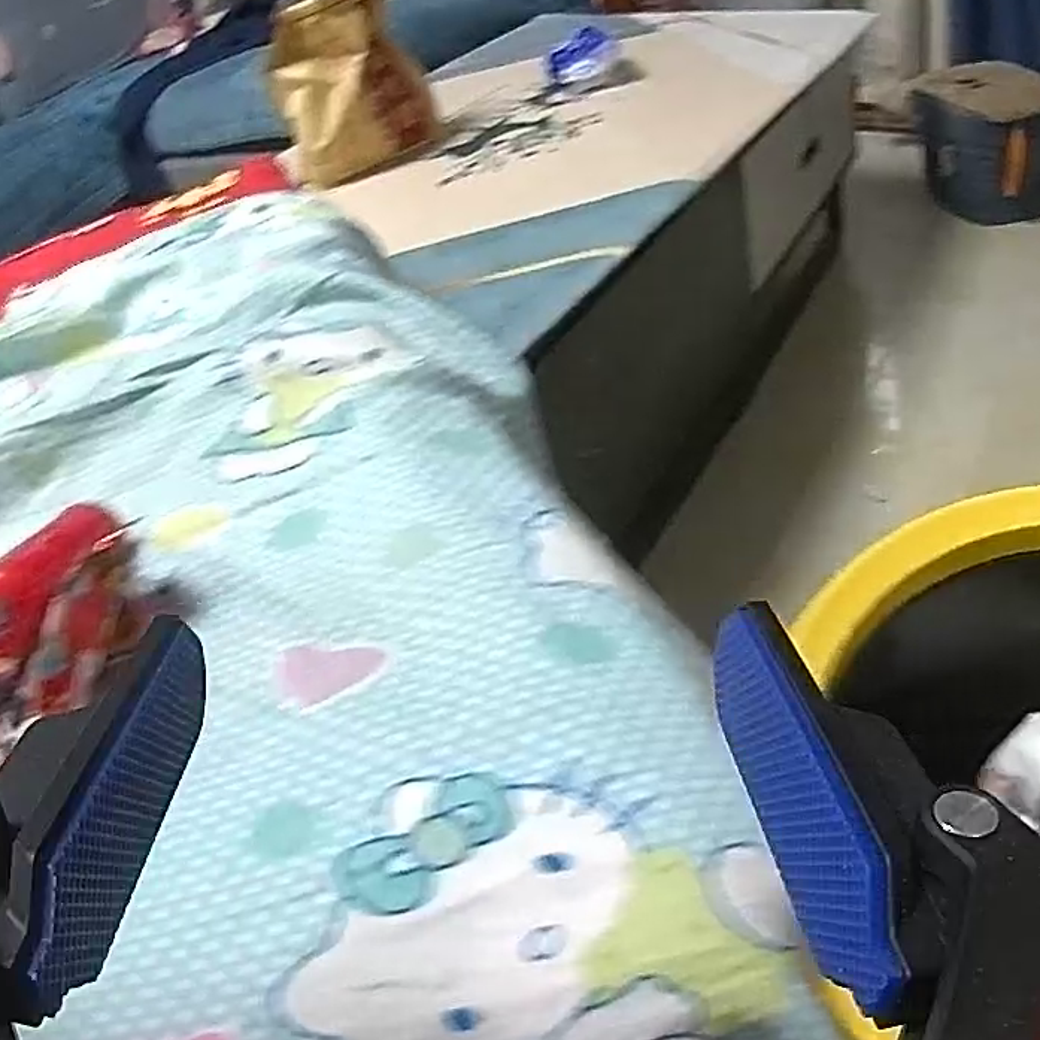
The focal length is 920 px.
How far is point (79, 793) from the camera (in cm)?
7.9
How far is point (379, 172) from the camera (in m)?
1.139
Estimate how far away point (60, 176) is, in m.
2.069
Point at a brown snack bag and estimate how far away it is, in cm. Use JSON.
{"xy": [352, 94], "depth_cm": 107.3}
